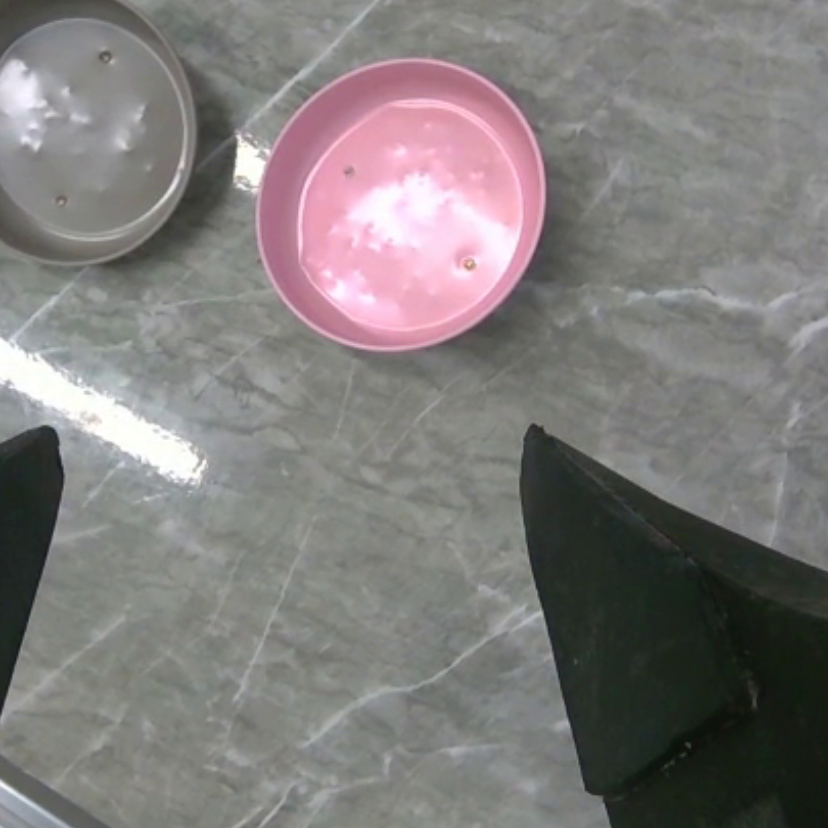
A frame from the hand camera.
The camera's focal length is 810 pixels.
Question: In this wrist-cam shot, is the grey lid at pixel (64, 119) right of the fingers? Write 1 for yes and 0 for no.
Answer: 0

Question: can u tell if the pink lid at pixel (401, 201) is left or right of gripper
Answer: Right, I think.

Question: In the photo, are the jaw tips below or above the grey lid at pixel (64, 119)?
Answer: In the photo, the jaw tips are below the grey lid at pixel (64, 119).

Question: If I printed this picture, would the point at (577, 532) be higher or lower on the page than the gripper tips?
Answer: In the picture, the point at (577, 532) appears lower than the gripper tips.

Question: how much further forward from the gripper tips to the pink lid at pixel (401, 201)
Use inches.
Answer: 6.8 in ahead.

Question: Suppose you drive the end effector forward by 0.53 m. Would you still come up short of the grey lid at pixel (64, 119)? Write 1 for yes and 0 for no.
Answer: 0

